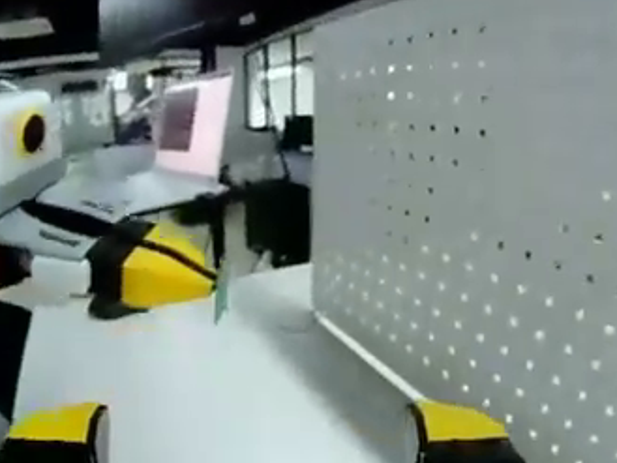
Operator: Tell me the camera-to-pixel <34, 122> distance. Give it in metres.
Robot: 0.175 metres
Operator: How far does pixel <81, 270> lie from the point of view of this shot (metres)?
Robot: 0.175 metres
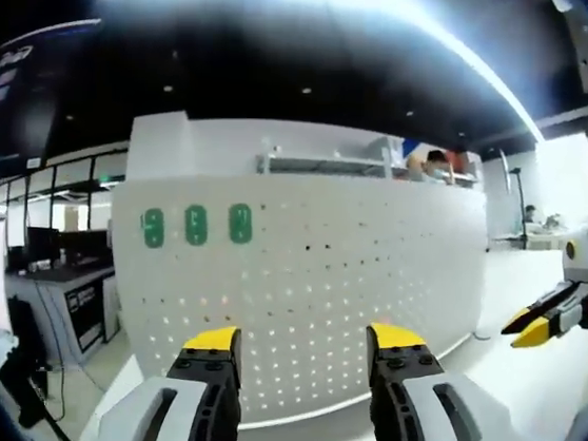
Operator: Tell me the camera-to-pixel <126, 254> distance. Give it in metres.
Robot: 0.208 metres
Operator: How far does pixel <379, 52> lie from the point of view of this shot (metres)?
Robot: 1.685 metres
